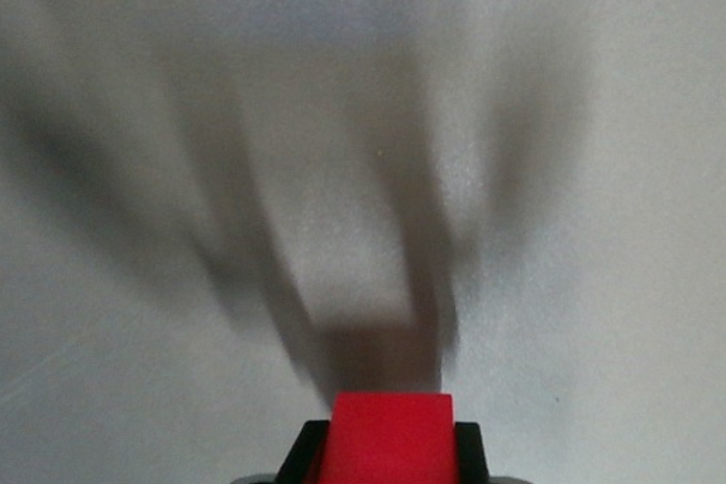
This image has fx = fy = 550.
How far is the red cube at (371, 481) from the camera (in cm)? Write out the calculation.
Actual span ≈ 3.3 cm
Edge pixels: (319, 481), (457, 481)
Span in pixels = 457 − 319 = 138 px
Distance from the camera = focal length × actual span ÷ span in pixels = 550 × 3.3 ÷ 138 = 13.2 cm
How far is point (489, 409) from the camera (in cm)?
18.4
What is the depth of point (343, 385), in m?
0.175
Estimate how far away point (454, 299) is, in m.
0.158
